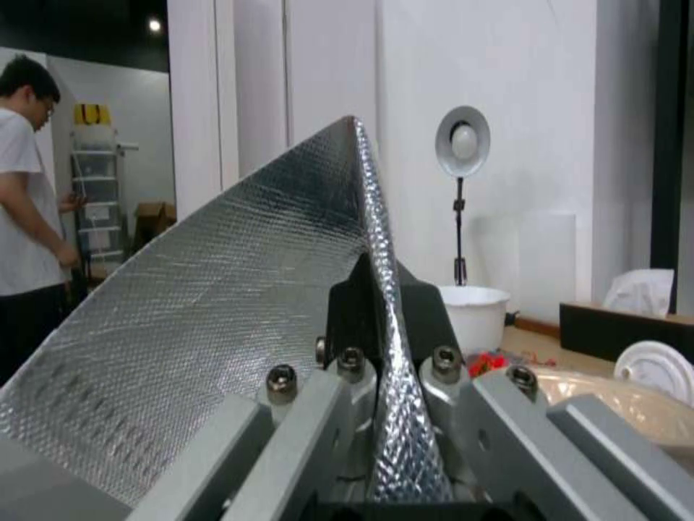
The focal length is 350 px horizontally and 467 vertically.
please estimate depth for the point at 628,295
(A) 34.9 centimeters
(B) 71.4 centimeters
(B)
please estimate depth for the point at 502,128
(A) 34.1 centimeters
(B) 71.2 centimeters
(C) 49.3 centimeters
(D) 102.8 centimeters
(D)
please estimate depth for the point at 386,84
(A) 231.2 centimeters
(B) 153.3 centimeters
(B)
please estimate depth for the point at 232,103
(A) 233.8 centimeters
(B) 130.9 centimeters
(B)
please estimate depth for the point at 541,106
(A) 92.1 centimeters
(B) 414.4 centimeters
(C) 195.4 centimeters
(A)
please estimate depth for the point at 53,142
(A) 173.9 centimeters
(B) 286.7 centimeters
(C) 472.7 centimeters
(B)
